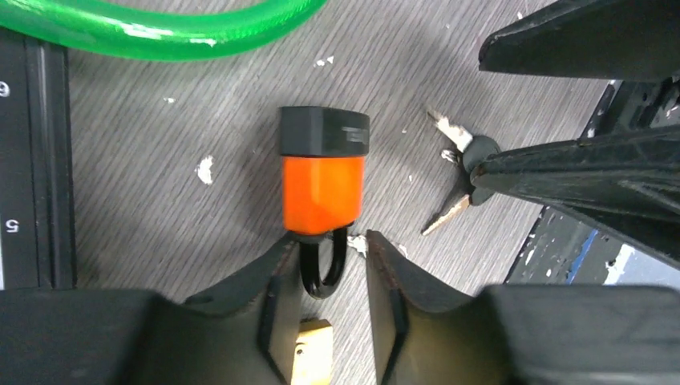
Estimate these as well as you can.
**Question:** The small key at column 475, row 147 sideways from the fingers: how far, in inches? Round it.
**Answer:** 3 in to the right.

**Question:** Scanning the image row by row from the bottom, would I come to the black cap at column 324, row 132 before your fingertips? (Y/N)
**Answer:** N.

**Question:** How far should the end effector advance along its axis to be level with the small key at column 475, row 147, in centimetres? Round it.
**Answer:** Approx. 5 cm.

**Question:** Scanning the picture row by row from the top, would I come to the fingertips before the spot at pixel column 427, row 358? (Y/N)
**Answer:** Y.

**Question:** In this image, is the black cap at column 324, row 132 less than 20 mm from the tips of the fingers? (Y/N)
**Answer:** N.

